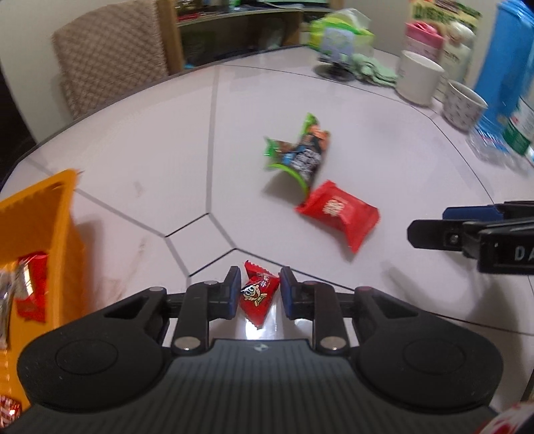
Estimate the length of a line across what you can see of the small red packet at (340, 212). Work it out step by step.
Physical size ≈ 6.1 cm
Opposite edges: (312, 191), (368, 233)
Apparent size = √((368 - 312)² + (233 - 191)²) = 70 px
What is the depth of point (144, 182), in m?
0.25
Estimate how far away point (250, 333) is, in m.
0.16
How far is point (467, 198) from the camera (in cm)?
23.4
